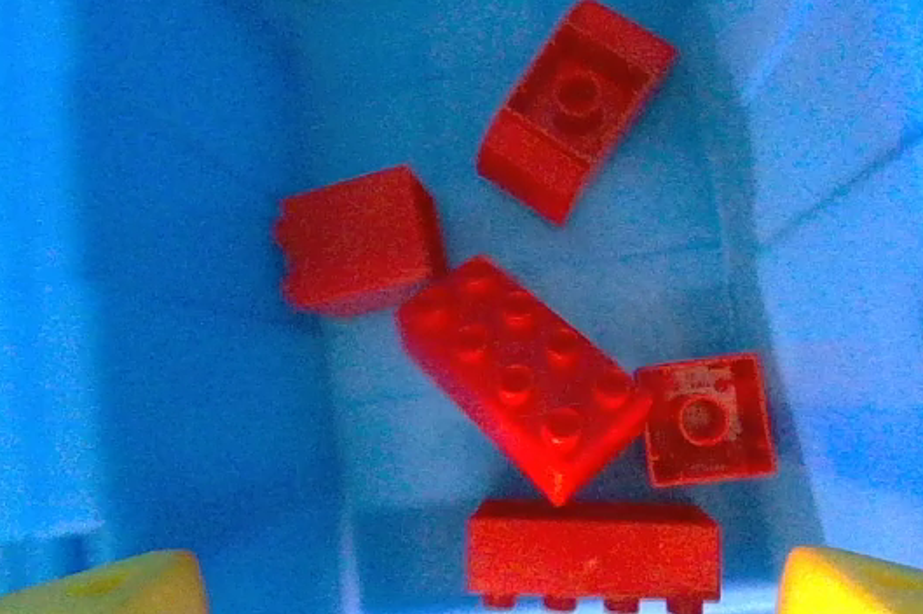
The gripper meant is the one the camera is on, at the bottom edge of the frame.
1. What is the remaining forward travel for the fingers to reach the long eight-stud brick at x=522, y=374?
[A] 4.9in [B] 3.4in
B
